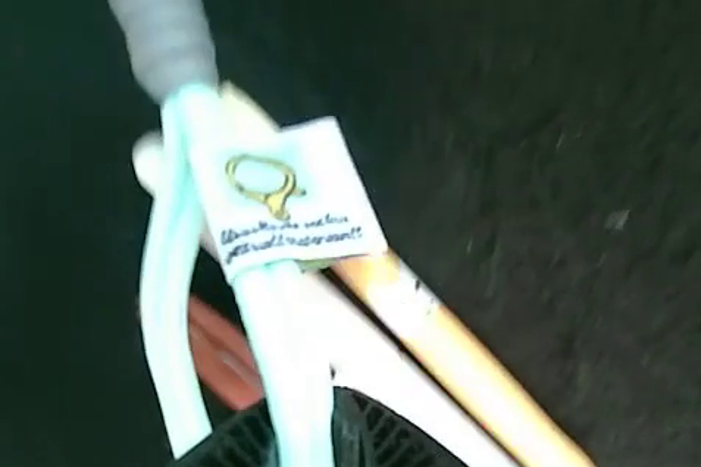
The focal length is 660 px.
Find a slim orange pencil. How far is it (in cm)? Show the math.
Position in the image: (471, 378)
Edges: (461, 406), (502, 366)
Span in pixels = √((502 - 461)² + (406 - 366)²) = 57 px
Real span ≈ 1.4 cm
Depth = focal length × real span / span in pixels = 660 × 1.4 / 57 = 16.2 cm
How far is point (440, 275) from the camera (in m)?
0.159
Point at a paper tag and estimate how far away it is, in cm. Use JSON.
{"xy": [296, 209], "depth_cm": 12.4}
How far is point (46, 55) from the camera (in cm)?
14.9
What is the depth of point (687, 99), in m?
0.152
